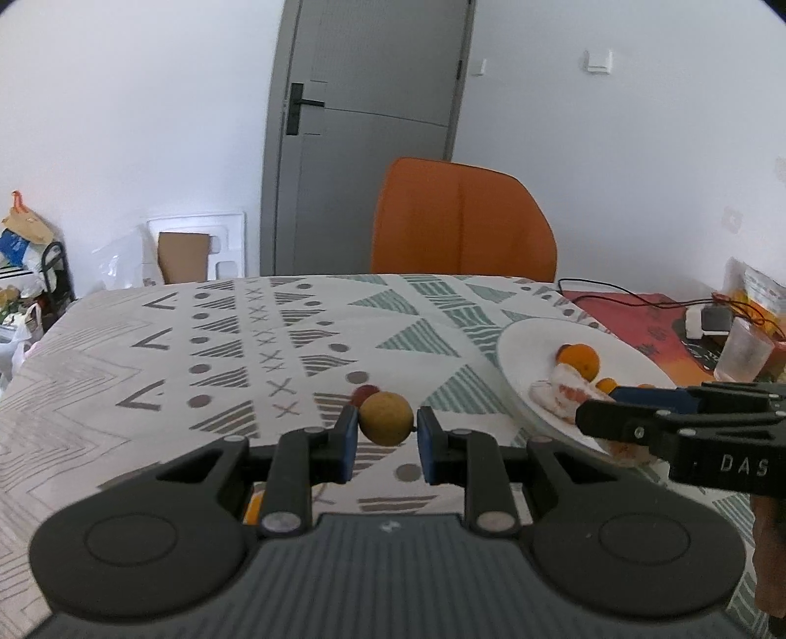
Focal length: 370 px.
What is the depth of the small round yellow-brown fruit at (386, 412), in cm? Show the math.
Real size ≈ 2.2 cm
Edges: (385, 446), (387, 392)
Size in pixels = √((387 - 385)² + (446 - 392)²) = 54 px
Depth = focal length × real size / size in pixels = 370 × 2.2 / 54 = 15.1 cm
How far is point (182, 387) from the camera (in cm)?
25.1
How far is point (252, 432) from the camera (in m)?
0.231
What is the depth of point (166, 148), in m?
1.184
